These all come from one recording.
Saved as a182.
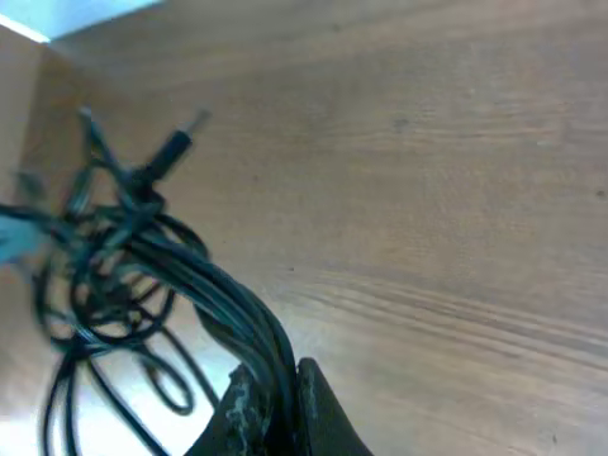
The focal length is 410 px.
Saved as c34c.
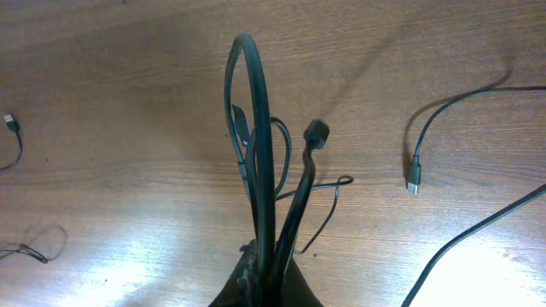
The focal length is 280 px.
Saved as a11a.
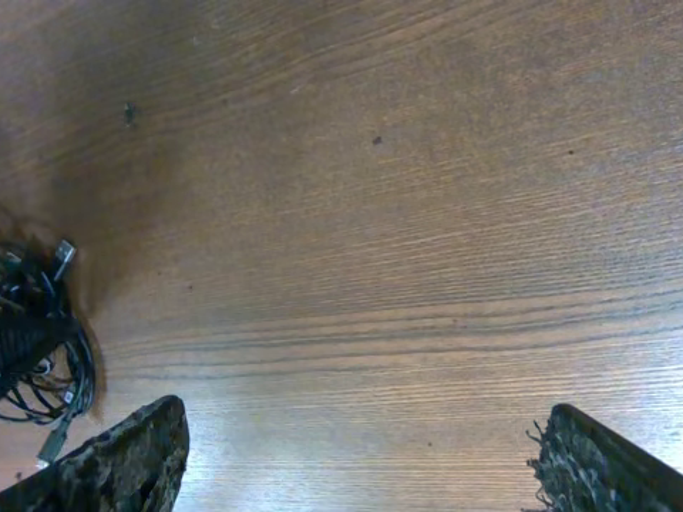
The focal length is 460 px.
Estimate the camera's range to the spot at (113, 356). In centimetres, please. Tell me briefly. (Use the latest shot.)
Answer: I'd say 36.4 centimeters.
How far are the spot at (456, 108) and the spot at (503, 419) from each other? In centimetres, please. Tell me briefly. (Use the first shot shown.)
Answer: Best guess: 26.2 centimeters.
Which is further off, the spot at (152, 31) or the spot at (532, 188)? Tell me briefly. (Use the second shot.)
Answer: The spot at (152, 31) is more distant.
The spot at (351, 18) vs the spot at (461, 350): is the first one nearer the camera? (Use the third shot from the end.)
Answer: no
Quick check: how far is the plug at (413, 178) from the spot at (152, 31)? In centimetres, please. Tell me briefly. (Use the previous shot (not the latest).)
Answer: Around 44.3 centimeters, point to point.
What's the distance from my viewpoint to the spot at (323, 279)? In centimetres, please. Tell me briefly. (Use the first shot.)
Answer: I'd say 42.1 centimeters.
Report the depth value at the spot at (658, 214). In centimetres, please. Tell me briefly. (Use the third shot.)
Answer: It's 21.1 centimeters away.
